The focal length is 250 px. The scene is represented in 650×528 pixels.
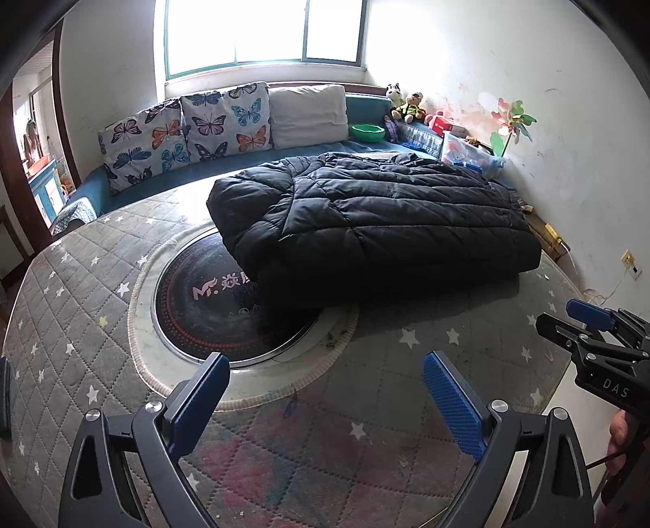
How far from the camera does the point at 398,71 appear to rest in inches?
60.71

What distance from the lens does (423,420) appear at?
7.76 inches

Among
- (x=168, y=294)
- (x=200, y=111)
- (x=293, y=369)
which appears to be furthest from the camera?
(x=200, y=111)

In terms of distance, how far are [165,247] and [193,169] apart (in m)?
1.393

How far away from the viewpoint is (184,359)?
0.218 metres

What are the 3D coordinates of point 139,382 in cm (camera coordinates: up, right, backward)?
(-10.7, -19.1, -19.5)

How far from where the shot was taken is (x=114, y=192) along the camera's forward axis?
1.202 m

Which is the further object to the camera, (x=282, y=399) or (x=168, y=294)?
(x=168, y=294)

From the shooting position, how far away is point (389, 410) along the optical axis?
0.669ft

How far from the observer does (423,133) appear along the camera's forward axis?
5.009 ft

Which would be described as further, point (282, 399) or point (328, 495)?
point (282, 399)

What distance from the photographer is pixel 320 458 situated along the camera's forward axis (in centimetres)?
17.1

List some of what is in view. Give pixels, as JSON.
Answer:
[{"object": "round induction hob", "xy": [228, 309]}]

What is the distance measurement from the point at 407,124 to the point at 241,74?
154.8 cm

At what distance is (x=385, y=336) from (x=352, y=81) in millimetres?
2772

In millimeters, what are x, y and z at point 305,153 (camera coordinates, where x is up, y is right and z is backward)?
(852, -108, -1530)

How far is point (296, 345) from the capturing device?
0.793ft

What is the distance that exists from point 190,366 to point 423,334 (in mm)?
250
